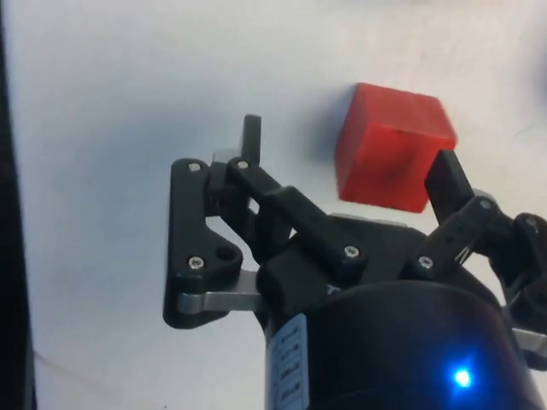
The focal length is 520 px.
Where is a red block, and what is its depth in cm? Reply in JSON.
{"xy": [396, 130], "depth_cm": 26.7}
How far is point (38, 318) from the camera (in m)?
0.427
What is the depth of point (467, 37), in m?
0.286
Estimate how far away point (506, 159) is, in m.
0.332
